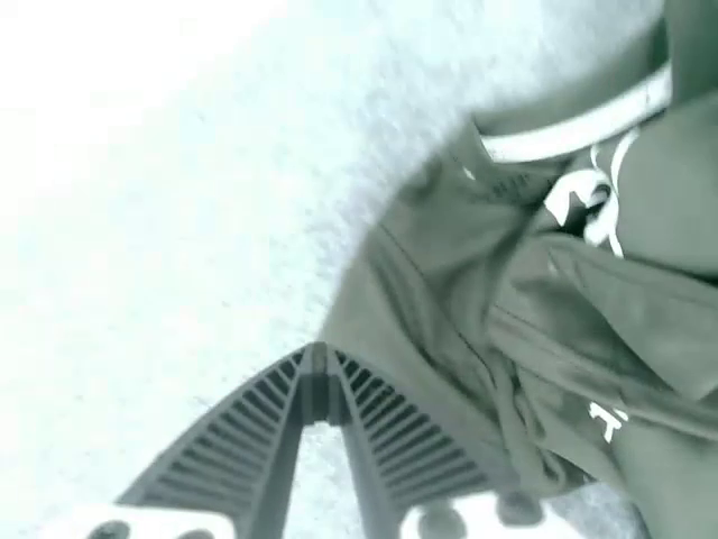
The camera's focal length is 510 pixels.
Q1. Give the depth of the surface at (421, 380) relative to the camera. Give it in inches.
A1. Approximately 9.6 in.

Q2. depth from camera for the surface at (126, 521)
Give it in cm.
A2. Depth: 7.2 cm.

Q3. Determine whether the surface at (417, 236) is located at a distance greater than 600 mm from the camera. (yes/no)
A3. No.

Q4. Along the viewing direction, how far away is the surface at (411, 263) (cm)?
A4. I'd estimate 26.1 cm.

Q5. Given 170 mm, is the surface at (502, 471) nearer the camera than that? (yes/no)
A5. Yes.

